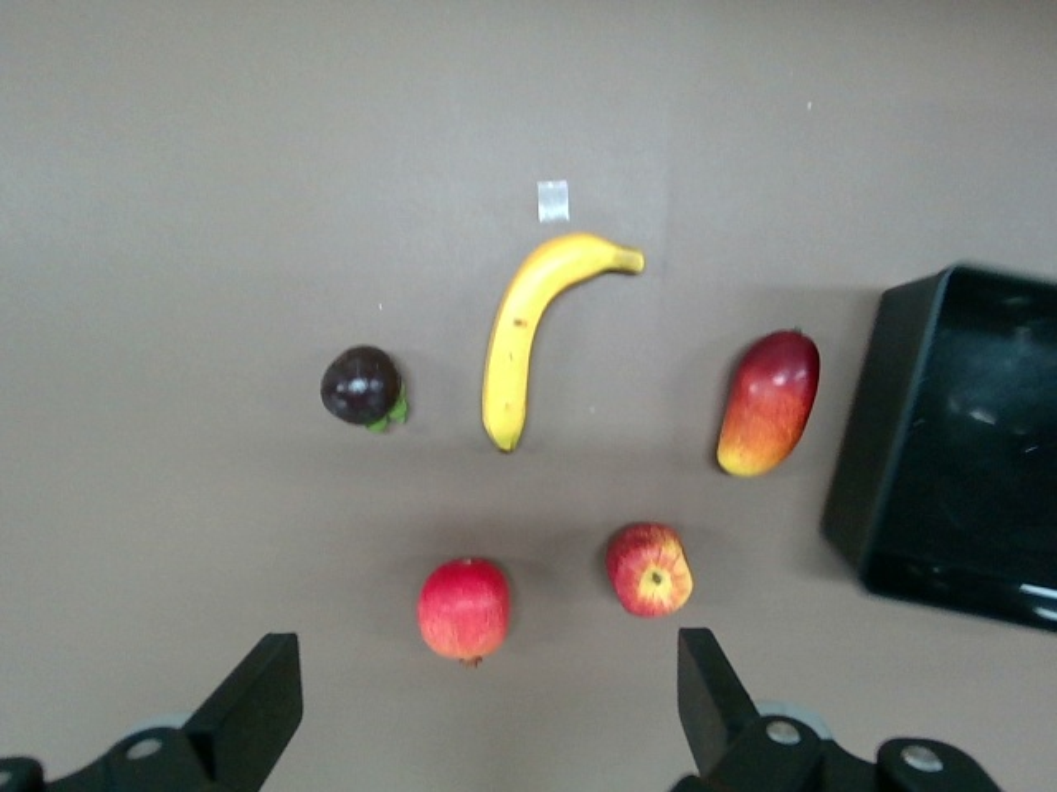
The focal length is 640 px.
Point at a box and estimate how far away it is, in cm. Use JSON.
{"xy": [942, 504], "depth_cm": 54.9}
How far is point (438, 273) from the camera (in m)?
0.519
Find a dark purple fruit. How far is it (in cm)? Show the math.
Pixel: (360, 388)
Edges: (335, 415), (391, 359)
Span in the image = √((391 - 335)² + (415 - 359)²) = 79 px
Physical span ≈ 6.0 cm
Depth = focal length × physical span / span in the image = 640 × 6.0 / 79 = 48.6 cm
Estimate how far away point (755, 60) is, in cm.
49.6
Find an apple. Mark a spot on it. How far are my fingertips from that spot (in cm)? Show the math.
Where the fingertips would meet: at (493, 645), depth ≈ 16.4 cm
Apple: at (648, 568), depth ≈ 49.1 cm
Forward = object depth - fingertip depth = 49.1 - 16.4 = 32.7 cm
Right of the fingertips ≈ 9.8 cm
Down from the fingertips ≈ 6.5 cm
Straight-line distance = √(forward² + right² + down²) = √(32.7² + 9.8² + 6.5²) = 34.8 cm
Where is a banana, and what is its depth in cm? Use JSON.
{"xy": [570, 259], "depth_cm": 48.4}
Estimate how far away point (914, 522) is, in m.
0.551
